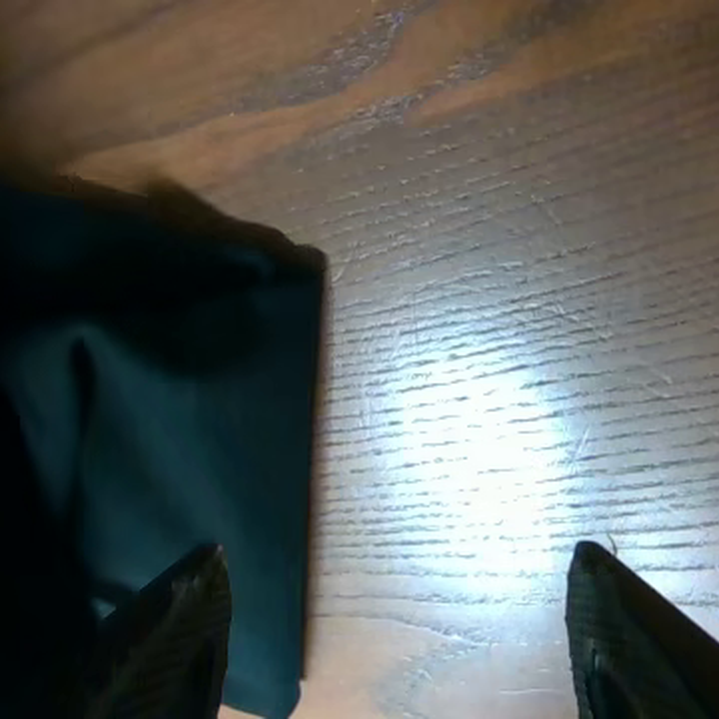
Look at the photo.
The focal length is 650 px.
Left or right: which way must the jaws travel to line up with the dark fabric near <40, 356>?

Left for the dark fabric near <40, 356>.

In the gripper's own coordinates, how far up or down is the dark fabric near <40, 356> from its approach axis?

Move 0.021m down.

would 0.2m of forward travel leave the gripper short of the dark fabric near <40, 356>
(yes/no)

no

